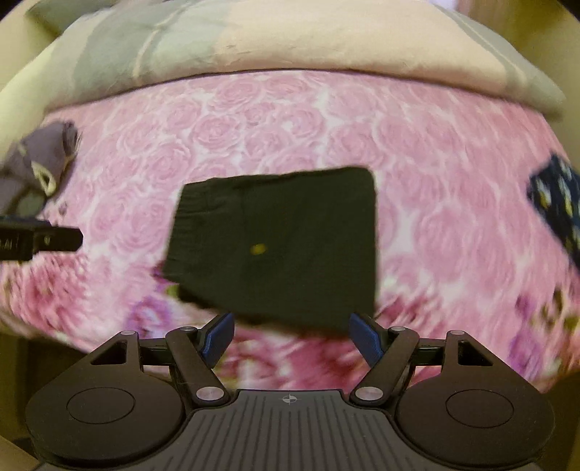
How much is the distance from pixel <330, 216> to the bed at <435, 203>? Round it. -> ~22 cm.
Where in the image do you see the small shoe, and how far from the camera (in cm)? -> No small shoe in view, so I can't say.
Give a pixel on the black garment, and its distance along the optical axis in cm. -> <283, 250>, 34 cm
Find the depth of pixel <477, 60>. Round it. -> ~51 cm.
